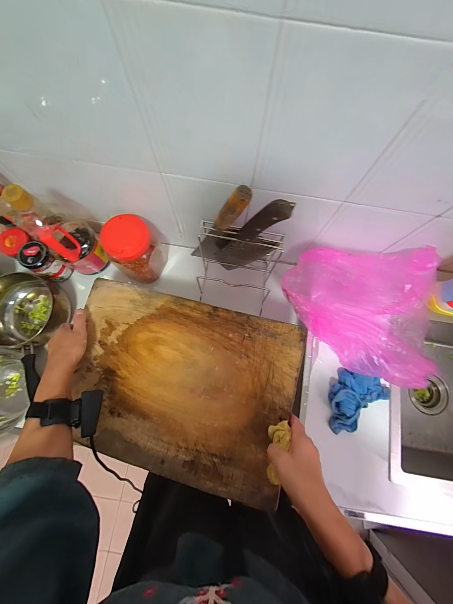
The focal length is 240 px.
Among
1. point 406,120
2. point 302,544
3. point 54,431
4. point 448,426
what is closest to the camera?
point 406,120

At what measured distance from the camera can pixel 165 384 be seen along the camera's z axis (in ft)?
1.526

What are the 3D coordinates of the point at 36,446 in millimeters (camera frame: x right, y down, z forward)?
(-260, 197, 329)

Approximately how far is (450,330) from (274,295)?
34.15 inches

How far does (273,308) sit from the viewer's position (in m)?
0.594

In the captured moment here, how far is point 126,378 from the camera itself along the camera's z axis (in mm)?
471

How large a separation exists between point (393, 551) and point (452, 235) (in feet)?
4.517

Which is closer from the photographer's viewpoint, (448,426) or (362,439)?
(362,439)

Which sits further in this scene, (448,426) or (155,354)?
(448,426)

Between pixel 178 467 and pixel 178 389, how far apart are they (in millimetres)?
127

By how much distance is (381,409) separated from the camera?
475 millimetres

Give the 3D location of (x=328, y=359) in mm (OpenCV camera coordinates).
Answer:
(212, 119, 501)

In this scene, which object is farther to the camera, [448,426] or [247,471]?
[448,426]

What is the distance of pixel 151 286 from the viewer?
0.650m

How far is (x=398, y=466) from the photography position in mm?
459

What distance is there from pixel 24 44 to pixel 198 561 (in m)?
1.164

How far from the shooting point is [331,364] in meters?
0.499

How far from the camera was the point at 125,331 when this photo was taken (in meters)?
0.488

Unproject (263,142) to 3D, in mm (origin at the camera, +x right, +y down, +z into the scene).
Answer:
(47, -202, 306)

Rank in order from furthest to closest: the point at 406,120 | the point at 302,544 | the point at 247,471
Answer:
the point at 247,471 > the point at 302,544 > the point at 406,120

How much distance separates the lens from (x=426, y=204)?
14.61 inches

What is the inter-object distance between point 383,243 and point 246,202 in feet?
1.071

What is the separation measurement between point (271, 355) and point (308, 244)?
262mm
